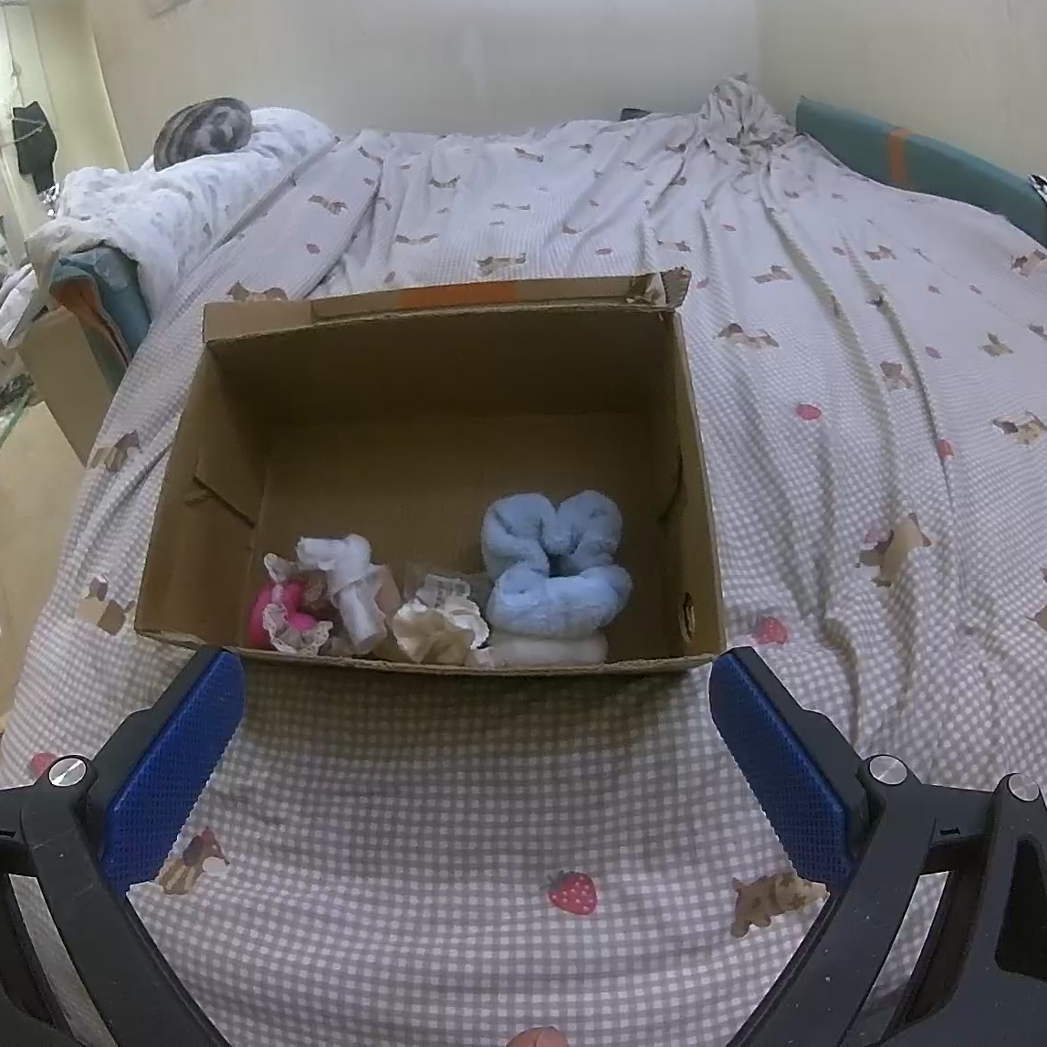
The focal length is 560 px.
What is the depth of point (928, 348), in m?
0.459
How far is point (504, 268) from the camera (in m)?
0.679
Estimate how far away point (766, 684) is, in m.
0.086
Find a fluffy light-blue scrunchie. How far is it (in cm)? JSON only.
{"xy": [549, 559], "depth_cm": 31.5}
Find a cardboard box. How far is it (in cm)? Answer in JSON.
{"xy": [382, 418], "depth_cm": 39.4}
